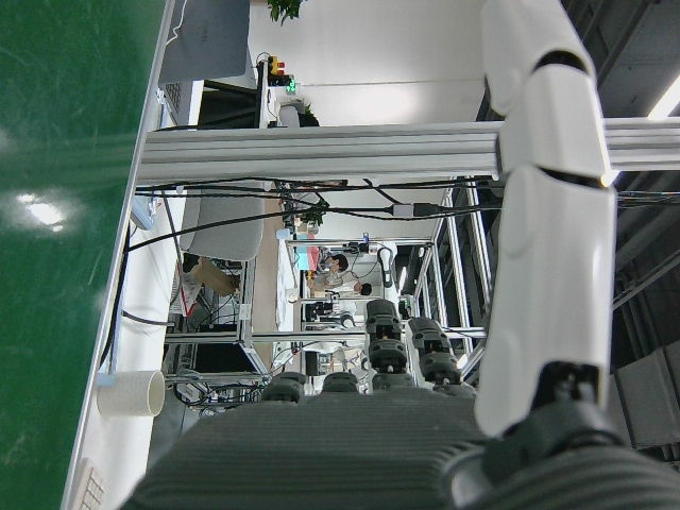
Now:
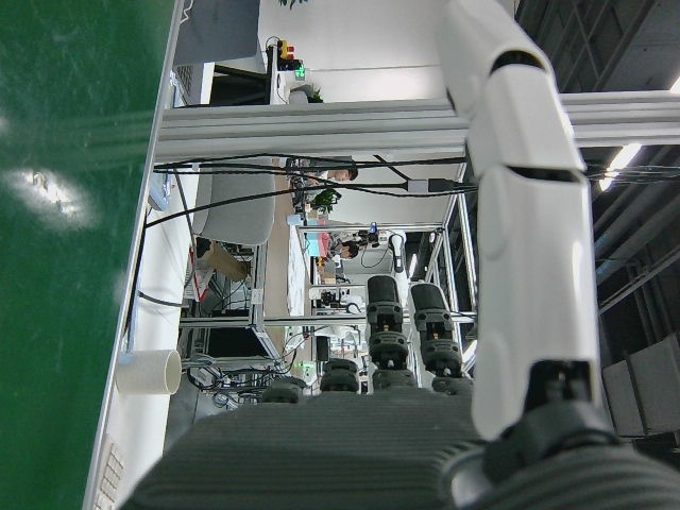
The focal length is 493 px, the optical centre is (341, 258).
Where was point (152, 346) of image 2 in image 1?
[135, 367]
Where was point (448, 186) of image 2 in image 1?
[434, 210]
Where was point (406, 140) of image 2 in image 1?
[392, 165]
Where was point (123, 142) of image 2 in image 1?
[102, 172]
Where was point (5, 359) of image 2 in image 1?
out of view
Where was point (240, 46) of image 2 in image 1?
[230, 62]
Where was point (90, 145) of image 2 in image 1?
[66, 177]
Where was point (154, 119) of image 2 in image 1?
[135, 146]
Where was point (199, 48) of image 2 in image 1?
[188, 66]
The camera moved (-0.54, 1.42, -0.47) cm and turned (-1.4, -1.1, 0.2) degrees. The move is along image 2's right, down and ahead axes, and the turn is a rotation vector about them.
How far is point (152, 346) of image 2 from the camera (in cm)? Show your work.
Same point in image 1: (135, 367)
Lens distortion: small
Corrected for the turn = (135, 367) rotated by (1.4, 1.1, -0.2) degrees = (147, 354)
Parallax in y = 354 - 346 = 8 px, too small to triangulate
Depth ≈ 105.0 cm
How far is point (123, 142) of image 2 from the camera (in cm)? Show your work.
Same point in image 1: (102, 172)
Lens distortion: small
Corrected for the turn = (102, 172) rotated by (1.4, 1.1, -0.2) degrees = (112, 161)
Parallax in y = 161 - 142 = 19 px
Pixels from centre = 161 - 258 = -97 px
Depth = (focal length · move down - pixels from centre · move ahead) / parallax = (493 · 1.42 - (-97) · (-0.47)) / 19 = (700.06 - 45.59) / 19 = 654.47 / 19 = 34.4 cm
